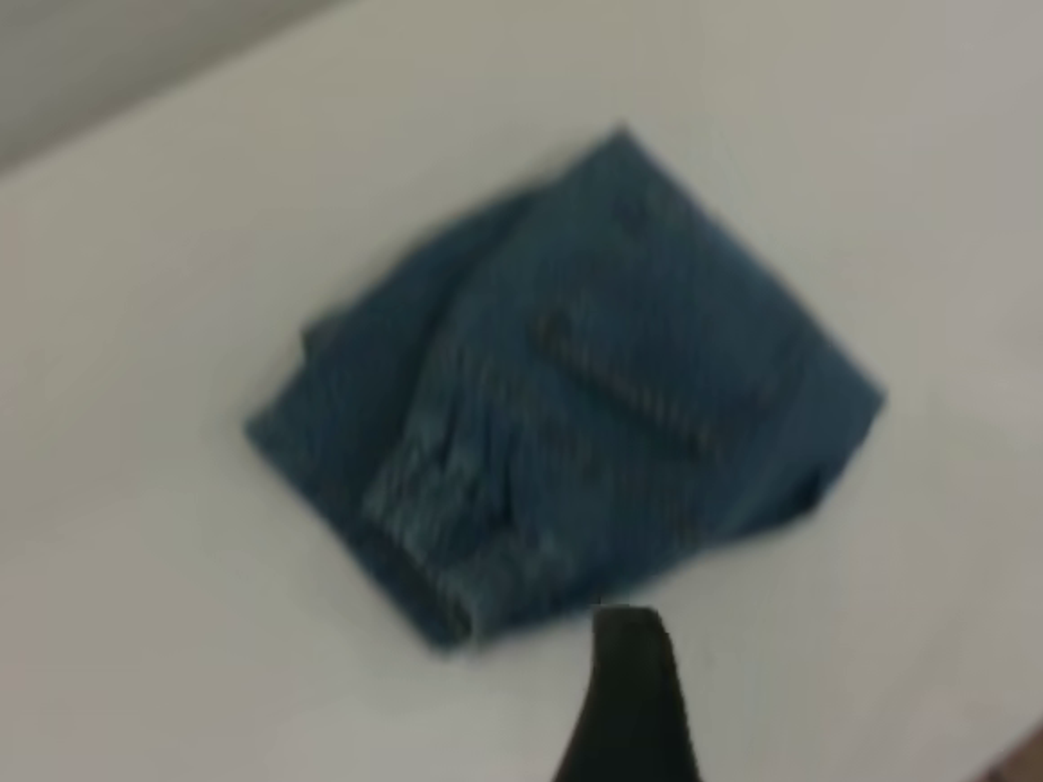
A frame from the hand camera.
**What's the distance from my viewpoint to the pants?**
21.7 inches

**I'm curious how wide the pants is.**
10.4 inches

